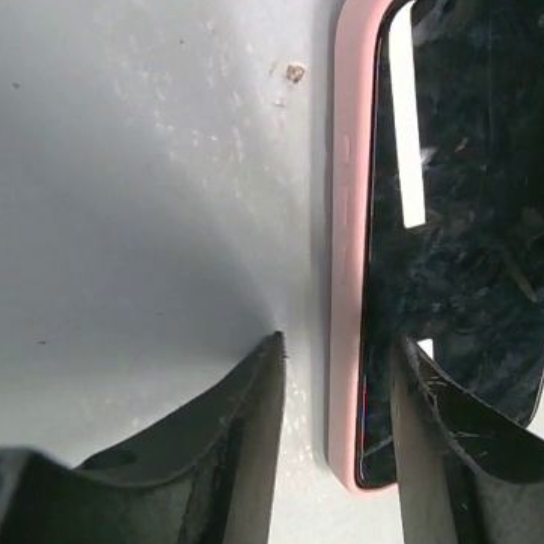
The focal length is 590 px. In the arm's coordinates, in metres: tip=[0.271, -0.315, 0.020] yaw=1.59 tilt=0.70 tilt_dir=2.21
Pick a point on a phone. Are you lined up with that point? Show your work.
Phone: at (476, 73)
Spot straight below the gripper: (322, 339)
Offset right in the picture ≈ 0.035 m
Offset up in the picture ≈ 0.064 m
Picture right, in the arm's axes = (cos(yaw), sin(yaw)) = (cos(1.59), sin(1.59)) = (-0.019, 1.000)
Picture up, in the arm's axes = (-sin(yaw), cos(yaw)) = (-1.000, -0.019)
Move = offset right × picture right + offset up × picture up = 0.035 × (-0.019, 1.000) + 0.064 × (-1.000, -0.019) = (-0.065, 0.034) m
Target = tip + move = (0.271, -0.315) + (-0.065, 0.034) = (0.206, -0.281) m
Distance to move = √((-0.065)² + 0.034²) = 0.073 m
Lined up (within 0.02 m)? 0.073 ≥ 0.02, so no
